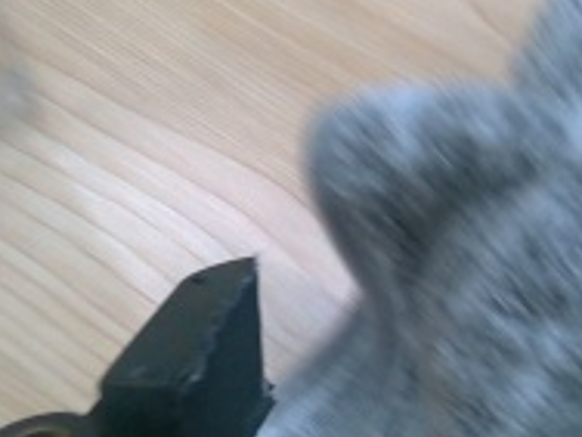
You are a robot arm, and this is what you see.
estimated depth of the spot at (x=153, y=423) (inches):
2.7
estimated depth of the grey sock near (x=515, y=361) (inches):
3.8
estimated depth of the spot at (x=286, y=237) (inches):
8.0
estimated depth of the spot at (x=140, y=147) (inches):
8.9
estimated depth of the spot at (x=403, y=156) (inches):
4.4
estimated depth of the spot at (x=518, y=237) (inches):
4.0
